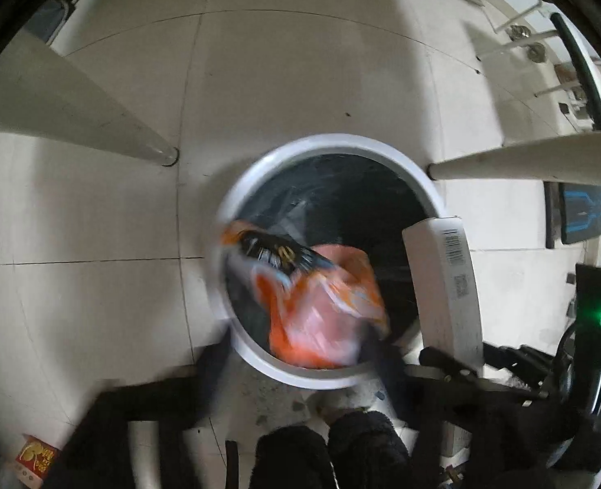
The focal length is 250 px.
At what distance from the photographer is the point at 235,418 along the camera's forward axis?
47.6 centimetres

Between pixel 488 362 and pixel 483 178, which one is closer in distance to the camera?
pixel 488 362

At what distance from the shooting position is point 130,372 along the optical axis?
41.6 centimetres

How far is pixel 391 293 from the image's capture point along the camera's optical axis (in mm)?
288

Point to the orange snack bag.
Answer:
[320,307]

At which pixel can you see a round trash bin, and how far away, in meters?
(337,143), 0.202 meters

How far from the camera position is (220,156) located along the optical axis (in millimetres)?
408

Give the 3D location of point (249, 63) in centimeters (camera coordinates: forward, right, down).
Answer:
(39.1, -9.7, -35.6)

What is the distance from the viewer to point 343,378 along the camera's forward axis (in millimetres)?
214

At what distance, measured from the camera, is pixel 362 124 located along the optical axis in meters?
0.447

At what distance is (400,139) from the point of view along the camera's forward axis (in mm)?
465

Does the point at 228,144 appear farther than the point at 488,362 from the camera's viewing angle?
Yes

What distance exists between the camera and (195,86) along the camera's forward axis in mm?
379

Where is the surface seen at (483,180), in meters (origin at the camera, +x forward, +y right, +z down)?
(0.524, 0.488, -0.176)

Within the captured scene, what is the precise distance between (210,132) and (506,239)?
0.822m

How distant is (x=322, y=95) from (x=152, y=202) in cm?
37.6

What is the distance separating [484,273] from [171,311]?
0.774m

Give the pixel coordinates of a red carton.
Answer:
(35,458)

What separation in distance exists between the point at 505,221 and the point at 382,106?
503 mm
